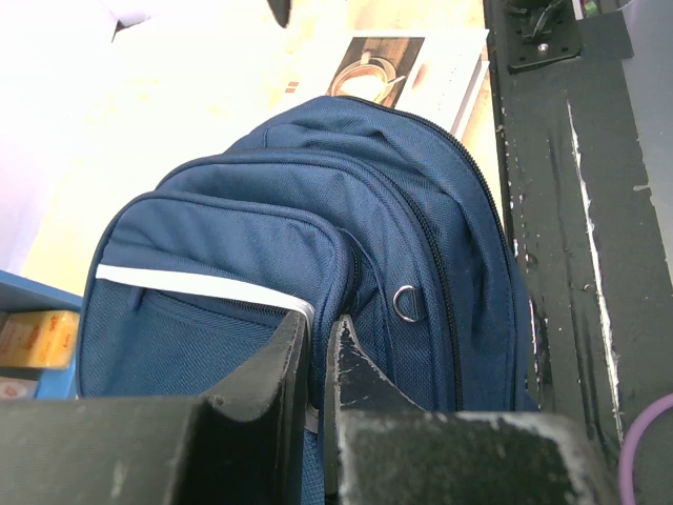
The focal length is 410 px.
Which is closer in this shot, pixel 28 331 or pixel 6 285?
pixel 6 285

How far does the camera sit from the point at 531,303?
1.141 ft

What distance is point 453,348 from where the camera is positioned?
161mm

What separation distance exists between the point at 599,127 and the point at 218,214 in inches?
14.34

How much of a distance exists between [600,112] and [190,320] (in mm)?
406

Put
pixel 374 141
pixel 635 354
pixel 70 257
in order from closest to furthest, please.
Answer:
pixel 374 141
pixel 635 354
pixel 70 257

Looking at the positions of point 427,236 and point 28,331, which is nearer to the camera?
point 427,236

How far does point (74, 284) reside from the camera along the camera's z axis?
0.570 metres

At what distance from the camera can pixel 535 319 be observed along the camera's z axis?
1.120 feet

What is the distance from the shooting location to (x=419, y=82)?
431 mm

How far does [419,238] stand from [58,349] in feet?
1.679

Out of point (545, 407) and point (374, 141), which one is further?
point (545, 407)

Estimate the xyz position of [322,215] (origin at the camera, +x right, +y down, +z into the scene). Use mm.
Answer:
(-9, -18, 183)

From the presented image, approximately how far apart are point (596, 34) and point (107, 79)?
2.594ft

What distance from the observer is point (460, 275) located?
172 mm

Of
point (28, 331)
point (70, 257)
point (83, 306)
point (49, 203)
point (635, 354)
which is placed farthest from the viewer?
point (49, 203)

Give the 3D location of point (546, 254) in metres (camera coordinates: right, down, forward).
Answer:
(0.178, -0.002, 0.358)

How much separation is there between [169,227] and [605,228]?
0.341m

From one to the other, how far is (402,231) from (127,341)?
0.180 meters

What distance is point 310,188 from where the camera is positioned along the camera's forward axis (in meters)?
0.189

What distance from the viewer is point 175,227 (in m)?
0.221

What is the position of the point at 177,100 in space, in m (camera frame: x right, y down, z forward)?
(-0.267, -0.250, 0.654)

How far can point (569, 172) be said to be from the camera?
0.376m
